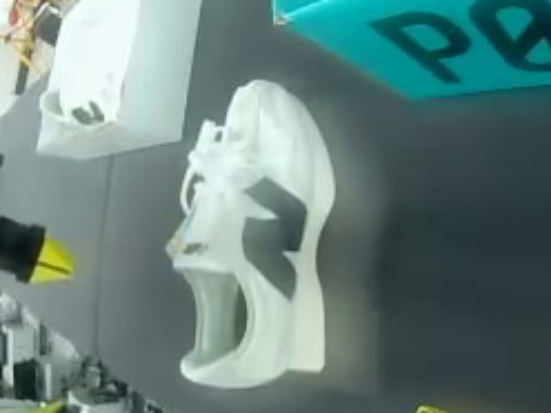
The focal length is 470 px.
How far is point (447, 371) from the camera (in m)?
0.324
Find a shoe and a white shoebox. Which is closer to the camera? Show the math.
Shoe: pixel (256, 189), depth: about 40.0 cm
White shoebox: pixel (143, 63), depth: about 56.1 cm
Compare the depths: 40.0 < 56.1
Closer to the camera: shoe
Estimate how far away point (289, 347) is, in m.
0.402
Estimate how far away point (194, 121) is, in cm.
59.8
